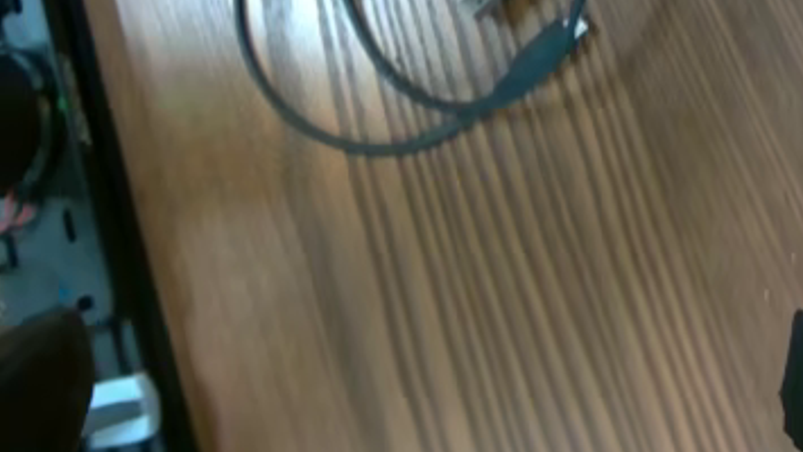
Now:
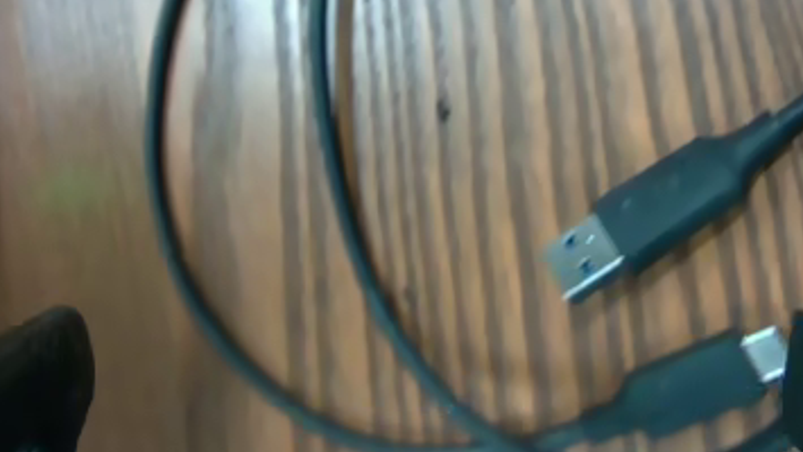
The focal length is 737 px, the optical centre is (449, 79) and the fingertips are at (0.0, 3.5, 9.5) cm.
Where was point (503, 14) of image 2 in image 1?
out of view
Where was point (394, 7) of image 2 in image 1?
out of view
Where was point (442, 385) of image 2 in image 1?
[422, 94]
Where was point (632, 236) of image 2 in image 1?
out of view
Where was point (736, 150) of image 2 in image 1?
out of view
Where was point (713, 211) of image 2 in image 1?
out of view
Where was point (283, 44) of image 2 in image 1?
out of view
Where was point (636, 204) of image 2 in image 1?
out of view
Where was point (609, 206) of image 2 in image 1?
out of view
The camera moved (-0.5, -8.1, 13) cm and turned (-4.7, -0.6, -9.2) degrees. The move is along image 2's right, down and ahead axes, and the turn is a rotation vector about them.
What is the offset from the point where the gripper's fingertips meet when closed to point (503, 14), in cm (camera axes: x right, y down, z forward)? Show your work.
Same point in image 1: out of view, so can't triangulate
Depth ≈ 15.4 cm
Right of the camera = (x − centre x) × depth / focal length = (503 − 449) × 15.4 / 737 = 1.1 cm
Down from the camera = (y − centre y) × depth / focal length = (14 − 79) × 15.4 / 737 = -1.4 cm
From the fingertips = (right, down, depth) − fingertips = (1.1, -1.4, 15.4) − (0.0, 3.5, 9.5) = (1.1, -4.9, 5.9) cm
Would the fingertips close on that exact spot? no
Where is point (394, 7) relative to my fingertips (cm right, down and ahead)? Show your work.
Same point in image 1: out of view, so can't triangulate
Depth ≈ 16.4 cm
Right of the camera = (x − centre x) × depth / focal length = (394 − 449) × 16.4 / 737 = -1.2 cm
Down from the camera = (y − centre y) × depth / focal length = (7 − 79) × 16.4 / 737 = -1.6 cm
From the fingertips = (right, down, depth) − fingertips = (-1.2, -1.6, 16.4) − (0.0, 3.5, 9.5) = (-1.2, -5.1, 6.9) cm
Would the fingertips close on that exact spot? no
